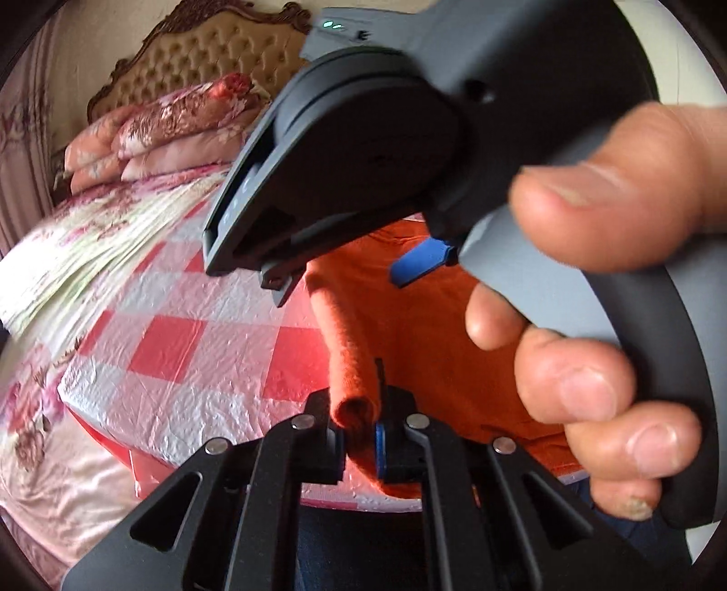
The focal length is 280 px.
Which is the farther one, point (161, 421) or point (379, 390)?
point (161, 421)

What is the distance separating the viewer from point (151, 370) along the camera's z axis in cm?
14.8

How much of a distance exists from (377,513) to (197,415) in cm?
11.2

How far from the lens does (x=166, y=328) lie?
0.176 meters

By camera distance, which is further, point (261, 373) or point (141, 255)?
point (141, 255)

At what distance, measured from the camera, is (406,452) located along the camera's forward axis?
2.94 inches

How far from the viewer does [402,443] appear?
0.257 feet

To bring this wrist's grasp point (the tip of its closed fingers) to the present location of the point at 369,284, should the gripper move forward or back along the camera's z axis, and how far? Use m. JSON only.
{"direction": "forward", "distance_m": 0.061}

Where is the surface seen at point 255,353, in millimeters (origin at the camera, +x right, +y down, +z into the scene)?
(-69, 35, 168)

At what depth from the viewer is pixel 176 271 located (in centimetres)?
22.3

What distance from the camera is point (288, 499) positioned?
0.054 meters

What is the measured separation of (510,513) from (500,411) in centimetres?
9.9

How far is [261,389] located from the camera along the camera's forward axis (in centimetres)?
14.9

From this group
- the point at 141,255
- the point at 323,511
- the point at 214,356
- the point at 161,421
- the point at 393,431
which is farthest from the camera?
the point at 141,255

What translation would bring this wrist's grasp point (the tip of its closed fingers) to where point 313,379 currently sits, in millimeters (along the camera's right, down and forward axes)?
(-28, 12, 26)

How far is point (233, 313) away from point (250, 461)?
0.462ft

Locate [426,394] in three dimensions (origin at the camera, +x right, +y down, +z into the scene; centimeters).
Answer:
(3.5, 5.3, 14.5)

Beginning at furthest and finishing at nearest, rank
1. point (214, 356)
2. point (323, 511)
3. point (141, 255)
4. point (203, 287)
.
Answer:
point (141, 255)
point (203, 287)
point (214, 356)
point (323, 511)

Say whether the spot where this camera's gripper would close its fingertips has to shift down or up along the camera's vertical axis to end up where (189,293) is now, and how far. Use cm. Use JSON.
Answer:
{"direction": "up", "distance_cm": 3.9}

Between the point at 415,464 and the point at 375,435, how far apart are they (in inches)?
0.69

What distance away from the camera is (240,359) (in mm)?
164

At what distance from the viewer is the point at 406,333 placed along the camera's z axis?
0.567 feet

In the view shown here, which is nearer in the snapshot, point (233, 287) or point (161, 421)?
point (161, 421)

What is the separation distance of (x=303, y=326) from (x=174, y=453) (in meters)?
0.120

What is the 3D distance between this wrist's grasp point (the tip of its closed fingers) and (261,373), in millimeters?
68

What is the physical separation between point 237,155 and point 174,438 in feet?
3.396

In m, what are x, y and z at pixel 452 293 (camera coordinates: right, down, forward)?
(0.064, -0.004, 0.192)
